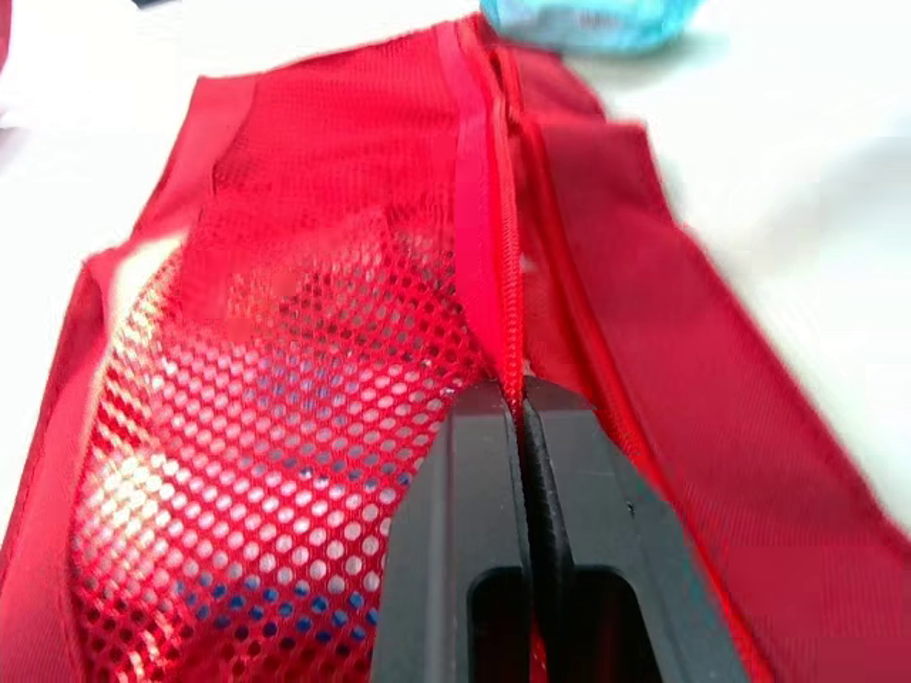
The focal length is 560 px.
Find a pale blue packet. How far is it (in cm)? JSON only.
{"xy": [592, 22], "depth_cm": 21.7}
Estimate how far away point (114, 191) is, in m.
0.256
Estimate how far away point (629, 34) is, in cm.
21.5
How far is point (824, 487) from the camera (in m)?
0.098
